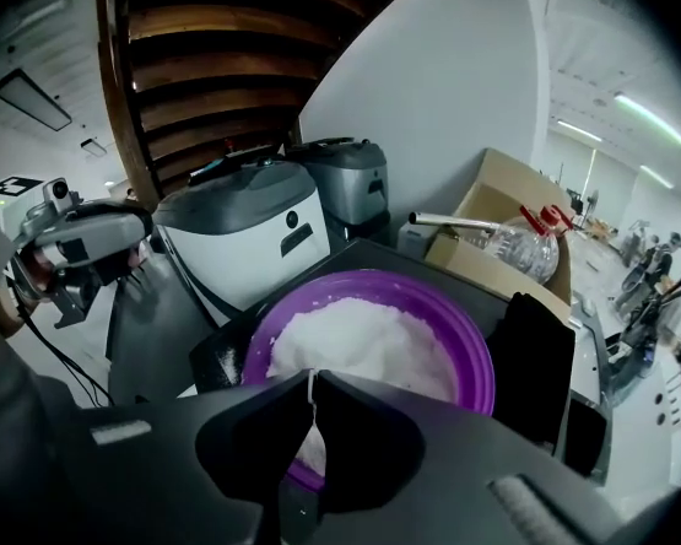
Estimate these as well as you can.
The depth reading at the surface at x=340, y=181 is 87.7 centimeters.
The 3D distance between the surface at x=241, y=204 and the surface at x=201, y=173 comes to 21.9 centimeters.
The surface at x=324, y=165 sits 84.7 centimeters from the camera.
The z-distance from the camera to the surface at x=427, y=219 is 52.9 centimeters.
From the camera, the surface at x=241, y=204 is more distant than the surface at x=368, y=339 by 23.8 centimeters.
